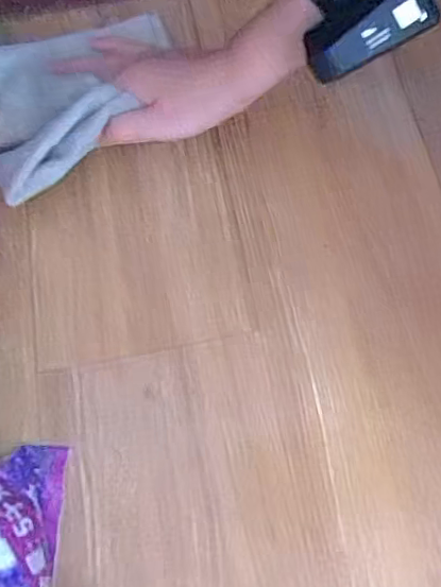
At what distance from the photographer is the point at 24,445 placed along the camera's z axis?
379 millimetres

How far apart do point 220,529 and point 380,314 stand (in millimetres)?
168

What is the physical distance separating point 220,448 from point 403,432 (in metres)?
0.113

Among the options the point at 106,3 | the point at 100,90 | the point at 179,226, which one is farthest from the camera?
the point at 106,3

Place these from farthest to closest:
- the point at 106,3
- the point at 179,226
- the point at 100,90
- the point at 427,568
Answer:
the point at 106,3
the point at 179,226
the point at 100,90
the point at 427,568

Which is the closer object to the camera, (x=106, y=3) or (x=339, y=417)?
(x=339, y=417)

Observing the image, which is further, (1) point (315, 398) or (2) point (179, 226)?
(2) point (179, 226)

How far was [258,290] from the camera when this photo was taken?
0.405 meters

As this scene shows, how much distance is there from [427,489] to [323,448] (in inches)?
2.54

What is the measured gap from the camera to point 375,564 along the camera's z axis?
0.345 m

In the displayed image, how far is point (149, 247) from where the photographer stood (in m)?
0.422

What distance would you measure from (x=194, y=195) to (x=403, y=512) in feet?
0.827

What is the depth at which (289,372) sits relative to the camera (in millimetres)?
386

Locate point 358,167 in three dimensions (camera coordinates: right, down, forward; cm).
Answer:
(10.5, -9.6, 44.3)

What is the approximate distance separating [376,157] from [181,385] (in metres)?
0.228

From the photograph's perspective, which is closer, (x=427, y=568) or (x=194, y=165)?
(x=427, y=568)

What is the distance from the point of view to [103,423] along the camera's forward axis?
38.2 cm

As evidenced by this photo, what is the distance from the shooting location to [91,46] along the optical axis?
46.4 cm

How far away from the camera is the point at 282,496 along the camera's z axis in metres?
0.363

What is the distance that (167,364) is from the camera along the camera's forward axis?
391mm

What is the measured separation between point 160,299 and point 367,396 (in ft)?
0.491

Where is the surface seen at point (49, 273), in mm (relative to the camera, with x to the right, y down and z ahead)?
(-118, -14, 412)

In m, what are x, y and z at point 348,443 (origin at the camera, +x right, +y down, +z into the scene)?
(0.079, 0.092, 0.370)
